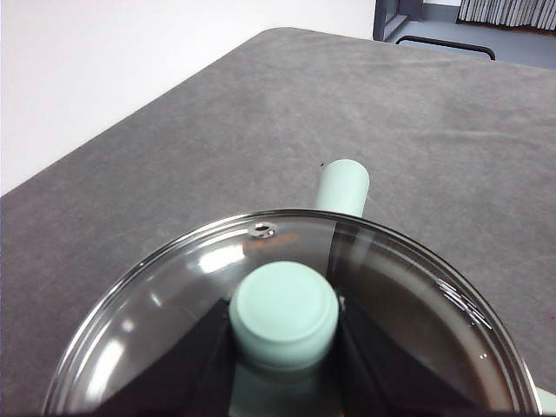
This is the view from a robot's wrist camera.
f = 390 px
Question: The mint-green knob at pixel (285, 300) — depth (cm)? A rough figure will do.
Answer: 11 centimetres

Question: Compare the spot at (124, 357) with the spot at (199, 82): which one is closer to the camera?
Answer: The spot at (124, 357)

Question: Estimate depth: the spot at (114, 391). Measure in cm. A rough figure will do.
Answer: 14 centimetres

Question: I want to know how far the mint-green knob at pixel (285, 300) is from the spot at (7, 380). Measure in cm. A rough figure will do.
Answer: 28 centimetres

